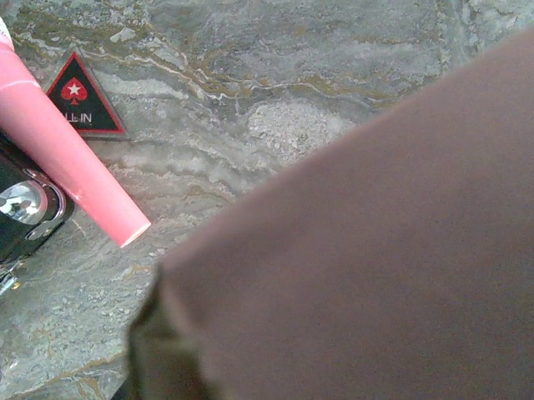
breadth of the red spade (cm): 1.4
the pink microphone at 45,135 ↔ the red spade at 73,91 distance (cm): 4.5
the pink microphone observed depth (cm): 17.3
